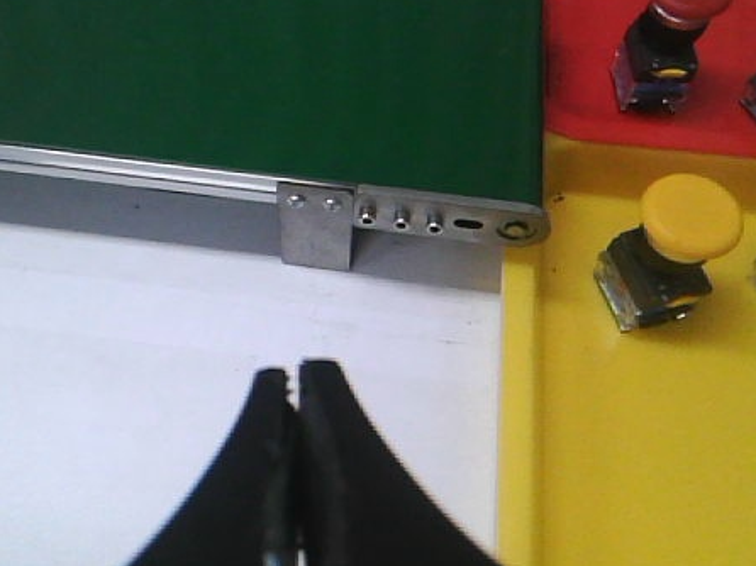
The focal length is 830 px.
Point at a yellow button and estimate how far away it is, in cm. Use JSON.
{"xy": [692, 221], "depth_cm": 32.1}
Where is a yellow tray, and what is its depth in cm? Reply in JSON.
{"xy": [670, 475], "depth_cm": 34.3}
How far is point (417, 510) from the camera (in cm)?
7.6
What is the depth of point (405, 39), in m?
0.39
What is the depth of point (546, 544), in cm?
33.1
